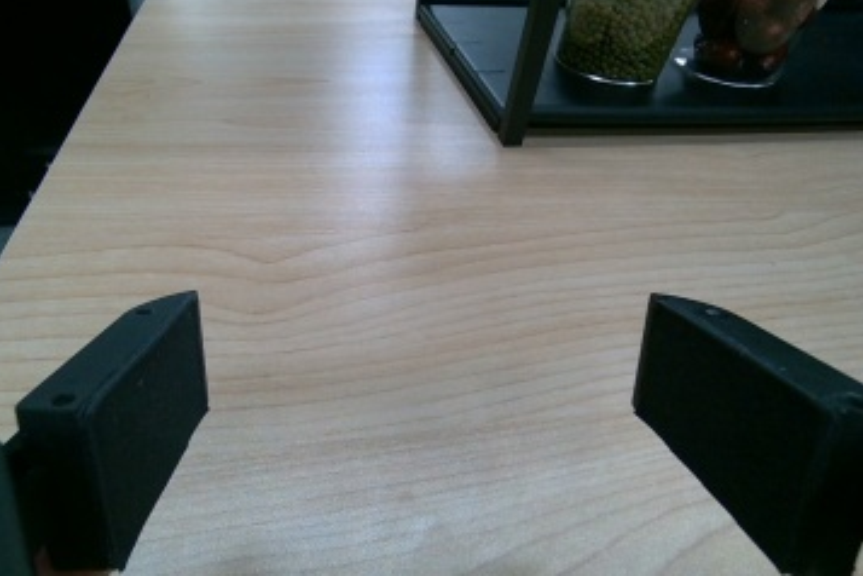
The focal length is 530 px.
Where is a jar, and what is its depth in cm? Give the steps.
Location: (622, 27)
Opposite edges: (562, 39), (675, 39)
Span in pixels = 675 - 562 = 113 px
True span ≈ 6.0 cm
Distance from the camera = focal length × true span / span in pixels = 530 × 6.0 / 113 = 28.1 cm
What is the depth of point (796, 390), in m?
0.06
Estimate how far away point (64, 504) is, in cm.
6.3
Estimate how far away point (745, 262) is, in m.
0.20
